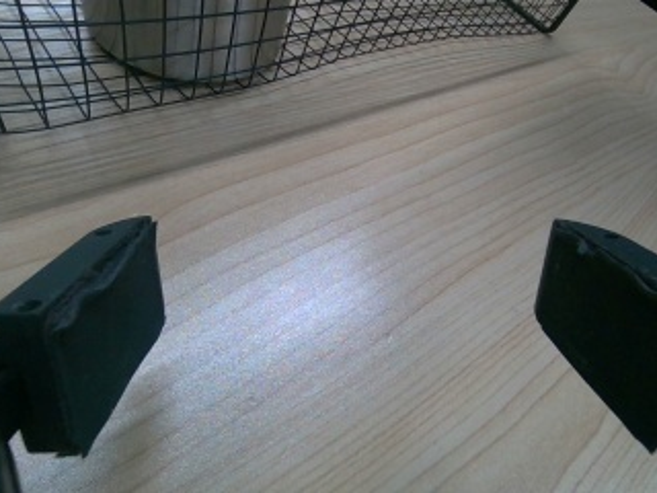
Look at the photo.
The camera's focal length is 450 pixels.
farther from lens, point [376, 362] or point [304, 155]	point [304, 155]
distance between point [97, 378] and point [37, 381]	1.1 centimetres
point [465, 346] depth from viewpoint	15.5 centimetres
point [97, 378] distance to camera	7.2 centimetres
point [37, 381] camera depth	6.3 centimetres
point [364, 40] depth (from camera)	25.2 centimetres
